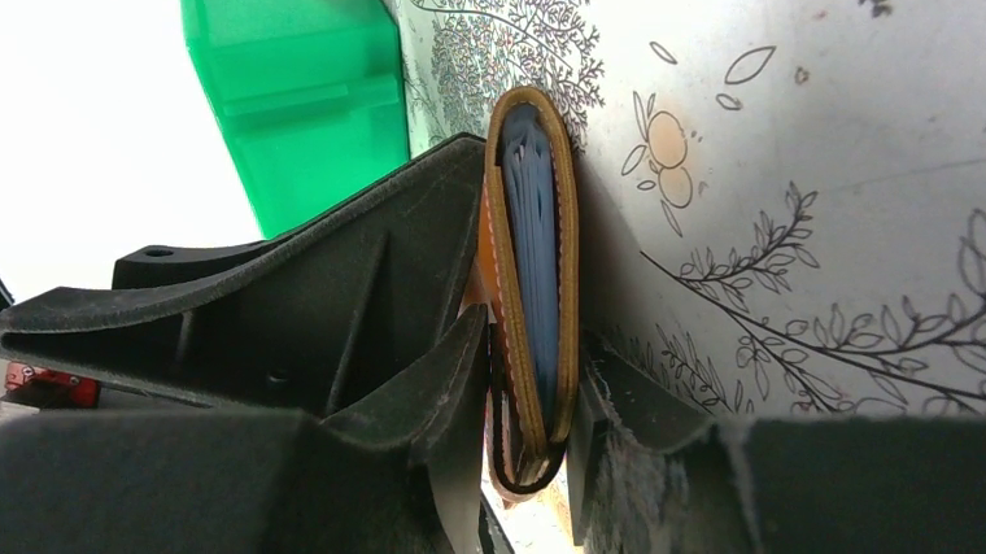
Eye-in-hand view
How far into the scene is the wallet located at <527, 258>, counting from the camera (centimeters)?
around 12.7 centimeters
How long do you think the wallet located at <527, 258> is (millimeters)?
around 94 millimeters
